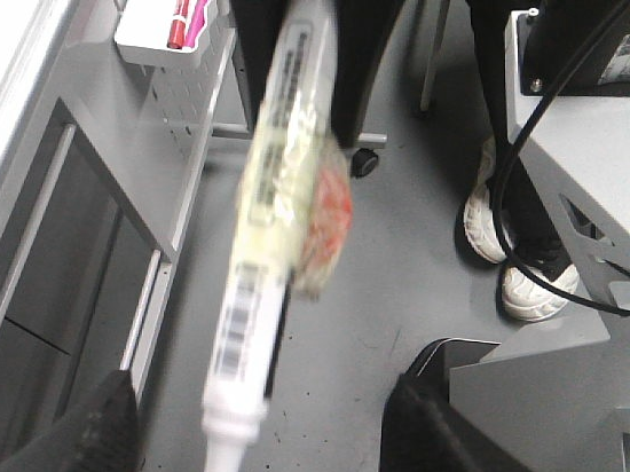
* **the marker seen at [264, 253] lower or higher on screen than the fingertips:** Higher.
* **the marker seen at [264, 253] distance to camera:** 5 inches.
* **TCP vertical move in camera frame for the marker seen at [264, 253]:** Up.
